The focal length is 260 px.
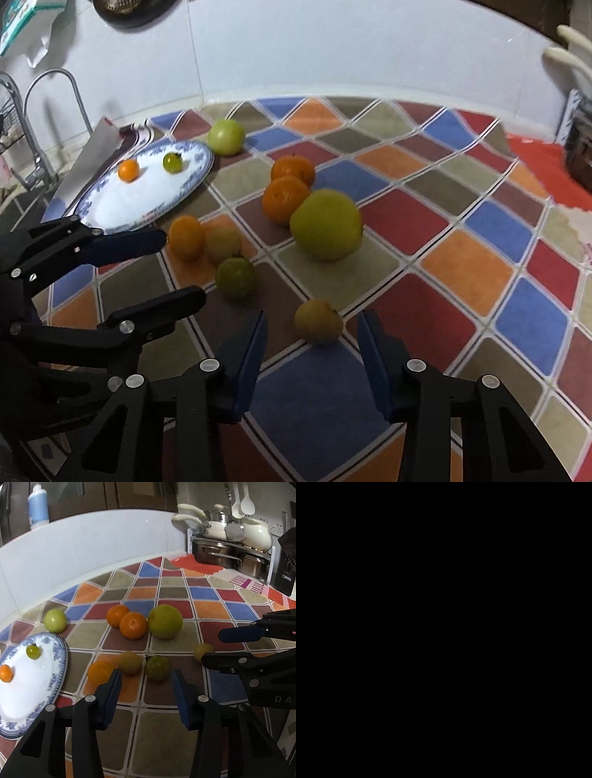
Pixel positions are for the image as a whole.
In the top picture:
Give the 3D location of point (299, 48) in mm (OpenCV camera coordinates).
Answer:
(1, -301, 329)

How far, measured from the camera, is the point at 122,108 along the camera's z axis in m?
0.41

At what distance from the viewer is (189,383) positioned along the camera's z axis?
0.07 m

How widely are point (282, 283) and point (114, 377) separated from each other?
0.422 ft

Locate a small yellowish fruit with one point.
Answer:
[318,321]

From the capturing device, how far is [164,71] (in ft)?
1.19

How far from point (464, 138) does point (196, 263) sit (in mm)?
409

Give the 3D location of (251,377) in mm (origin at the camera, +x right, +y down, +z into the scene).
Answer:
(-16, 48, 83)

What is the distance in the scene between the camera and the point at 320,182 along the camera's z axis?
265 mm

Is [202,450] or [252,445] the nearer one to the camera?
[202,450]

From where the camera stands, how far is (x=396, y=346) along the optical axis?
0.08m

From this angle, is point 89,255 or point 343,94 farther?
point 343,94

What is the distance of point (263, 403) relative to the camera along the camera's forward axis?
0.411 feet

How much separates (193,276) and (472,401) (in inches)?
7.56

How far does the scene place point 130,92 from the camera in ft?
1.28

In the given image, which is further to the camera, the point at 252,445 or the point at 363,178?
the point at 363,178

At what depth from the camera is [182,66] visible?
357mm

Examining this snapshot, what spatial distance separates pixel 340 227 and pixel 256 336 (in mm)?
93
